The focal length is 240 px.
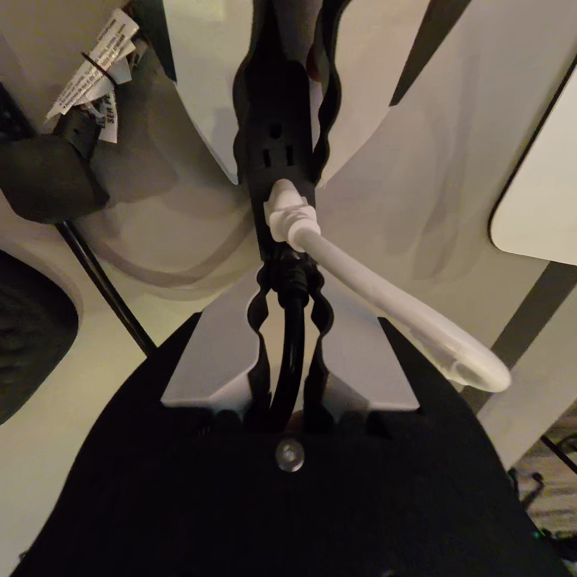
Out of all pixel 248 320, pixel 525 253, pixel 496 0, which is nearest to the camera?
pixel 248 320

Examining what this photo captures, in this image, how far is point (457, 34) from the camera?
13.8 cm

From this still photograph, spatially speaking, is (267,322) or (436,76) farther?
(267,322)

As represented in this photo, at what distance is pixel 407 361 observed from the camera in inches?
2.95

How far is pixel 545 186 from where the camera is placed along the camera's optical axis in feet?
0.595

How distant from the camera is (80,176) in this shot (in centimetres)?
11.3

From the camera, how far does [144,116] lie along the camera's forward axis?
13.7cm

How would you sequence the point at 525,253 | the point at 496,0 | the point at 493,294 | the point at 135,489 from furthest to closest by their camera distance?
the point at 493,294
the point at 525,253
the point at 496,0
the point at 135,489

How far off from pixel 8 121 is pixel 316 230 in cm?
15.7

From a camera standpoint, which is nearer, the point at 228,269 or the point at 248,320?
the point at 248,320

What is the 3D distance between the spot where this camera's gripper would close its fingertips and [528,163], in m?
0.186

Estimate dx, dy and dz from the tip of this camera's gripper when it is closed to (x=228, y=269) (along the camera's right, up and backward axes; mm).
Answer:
(-46, 0, -32)

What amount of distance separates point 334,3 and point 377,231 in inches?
5.18

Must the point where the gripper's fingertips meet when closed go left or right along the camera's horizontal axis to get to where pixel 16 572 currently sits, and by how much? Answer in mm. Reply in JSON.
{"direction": "left", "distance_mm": 44}

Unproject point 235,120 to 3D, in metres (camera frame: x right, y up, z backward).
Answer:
(-0.022, 0.071, -0.102)

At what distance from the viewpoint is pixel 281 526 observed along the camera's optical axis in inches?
1.60

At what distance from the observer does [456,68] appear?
0.475 ft

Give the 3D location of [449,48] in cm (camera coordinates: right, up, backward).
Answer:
(9.3, 13.9, -14.0)

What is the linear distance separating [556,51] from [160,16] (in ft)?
0.733

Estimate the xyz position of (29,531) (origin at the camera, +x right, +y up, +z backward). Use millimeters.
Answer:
(-326, -305, -304)

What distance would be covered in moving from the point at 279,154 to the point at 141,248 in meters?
0.113

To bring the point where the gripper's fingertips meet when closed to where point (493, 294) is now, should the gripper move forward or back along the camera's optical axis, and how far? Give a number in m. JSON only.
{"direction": "forward", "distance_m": 0.075}

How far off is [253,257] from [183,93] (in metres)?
0.105

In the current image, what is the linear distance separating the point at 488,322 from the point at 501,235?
9.3cm

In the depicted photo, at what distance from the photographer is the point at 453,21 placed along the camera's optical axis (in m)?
0.074

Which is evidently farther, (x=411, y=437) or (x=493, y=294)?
(x=493, y=294)

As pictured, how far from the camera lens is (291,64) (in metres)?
0.116
